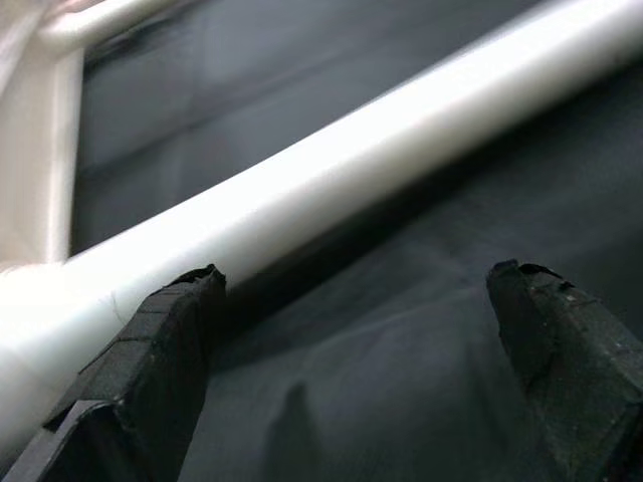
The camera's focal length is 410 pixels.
Operator: how far is it the spot at (307,457) to the spot at (435,294)
Measure in centimetres. Return JSON.
Robot: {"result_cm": 6.5}
Operator: For this image, determine the depth of the spot at (175,417). Measure in centimetres. Return JSON.
Robot: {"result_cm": 7.4}
Operator: Which has the lower depth value, the spot at (197,341) or the spot at (307,457)? Return JSON.
Robot: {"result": "spot at (197,341)"}
